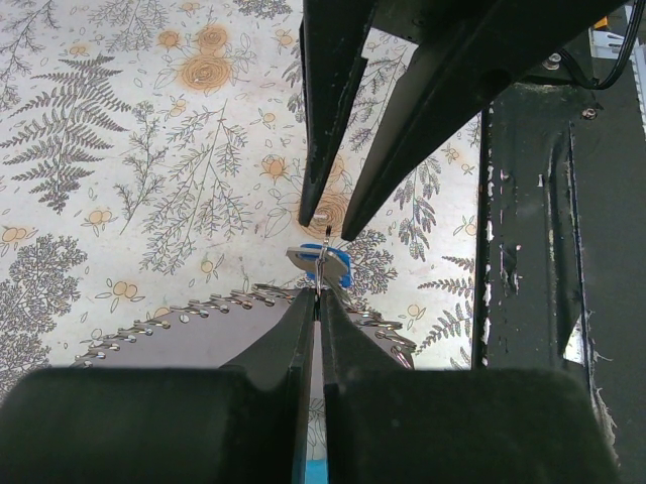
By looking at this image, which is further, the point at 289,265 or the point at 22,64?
the point at 22,64

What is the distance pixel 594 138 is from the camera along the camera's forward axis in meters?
0.297

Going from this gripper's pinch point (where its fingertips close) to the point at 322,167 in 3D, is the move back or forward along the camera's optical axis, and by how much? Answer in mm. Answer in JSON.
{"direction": "back", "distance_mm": 21}

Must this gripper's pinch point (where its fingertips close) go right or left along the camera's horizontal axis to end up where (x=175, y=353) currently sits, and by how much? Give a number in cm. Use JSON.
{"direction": "left", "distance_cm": 6.1}

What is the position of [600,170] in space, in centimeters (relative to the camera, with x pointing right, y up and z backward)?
(20.2, 5.6, -28.5)

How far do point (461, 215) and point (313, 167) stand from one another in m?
0.179

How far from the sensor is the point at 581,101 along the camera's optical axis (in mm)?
311

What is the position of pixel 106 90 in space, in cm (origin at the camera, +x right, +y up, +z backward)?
(-18.4, 13.2, -32.6)

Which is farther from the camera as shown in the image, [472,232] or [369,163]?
[472,232]

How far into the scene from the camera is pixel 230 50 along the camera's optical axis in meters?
0.343

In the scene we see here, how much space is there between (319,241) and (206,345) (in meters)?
0.122

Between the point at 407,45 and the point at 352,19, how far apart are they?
0.288 m

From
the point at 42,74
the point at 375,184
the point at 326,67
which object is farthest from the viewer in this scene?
the point at 42,74

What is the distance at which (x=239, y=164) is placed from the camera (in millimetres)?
295

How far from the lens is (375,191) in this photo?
13.1cm

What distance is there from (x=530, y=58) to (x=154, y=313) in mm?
241

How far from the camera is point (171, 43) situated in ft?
1.140

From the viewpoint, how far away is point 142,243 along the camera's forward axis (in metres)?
0.270

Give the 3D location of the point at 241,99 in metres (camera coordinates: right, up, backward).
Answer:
(-0.068, 0.121, -0.320)

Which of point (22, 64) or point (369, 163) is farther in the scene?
point (22, 64)

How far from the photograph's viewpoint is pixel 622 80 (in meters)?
0.318

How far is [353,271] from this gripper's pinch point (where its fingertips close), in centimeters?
11.3

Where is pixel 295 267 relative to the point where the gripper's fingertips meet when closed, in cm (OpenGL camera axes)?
(-1.6, 0.5, -11.2)

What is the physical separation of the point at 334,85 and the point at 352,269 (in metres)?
0.166

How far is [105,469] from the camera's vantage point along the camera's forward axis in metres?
0.029

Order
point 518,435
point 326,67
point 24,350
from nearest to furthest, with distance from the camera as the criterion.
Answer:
point 518,435 → point 326,67 → point 24,350

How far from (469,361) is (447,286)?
0.048m
